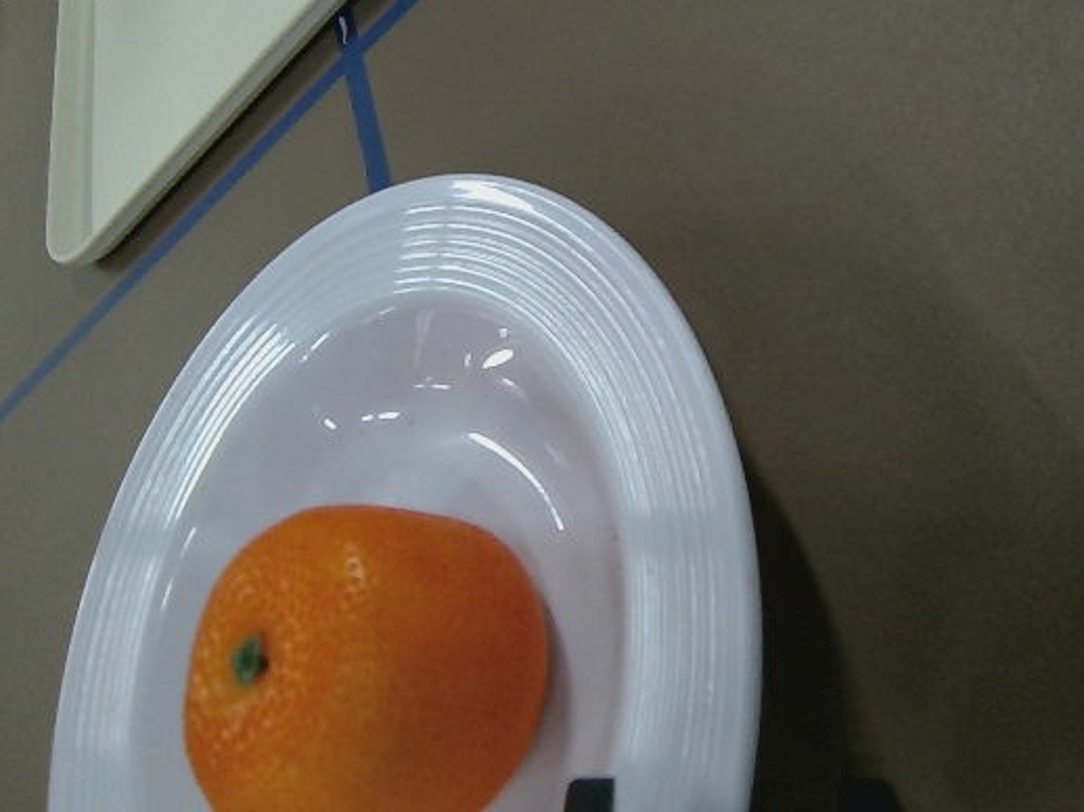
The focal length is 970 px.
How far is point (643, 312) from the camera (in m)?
0.178
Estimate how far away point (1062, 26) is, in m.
0.196
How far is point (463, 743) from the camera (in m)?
0.180
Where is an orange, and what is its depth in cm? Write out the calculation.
Pixel: (367, 674)
Opposite edges: (193, 659), (547, 659)
Size in the image = 547 - 193 = 354 px
Real size ≈ 6.8 cm
Distance = focal length × real size / size in the image = 970 × 6.8 / 354 = 18.6 cm
